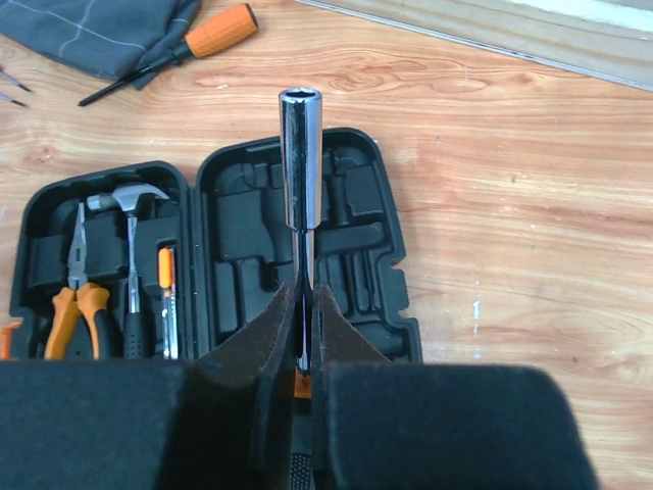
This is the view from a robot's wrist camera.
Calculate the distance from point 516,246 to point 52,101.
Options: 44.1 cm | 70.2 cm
44.1 cm
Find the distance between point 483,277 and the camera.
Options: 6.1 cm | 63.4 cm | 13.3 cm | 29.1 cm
29.1 cm
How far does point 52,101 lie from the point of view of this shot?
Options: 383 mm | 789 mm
383 mm
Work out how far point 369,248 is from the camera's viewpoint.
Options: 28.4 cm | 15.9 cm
28.4 cm
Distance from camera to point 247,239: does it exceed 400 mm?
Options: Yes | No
No
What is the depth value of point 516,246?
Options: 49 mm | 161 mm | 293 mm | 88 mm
293 mm
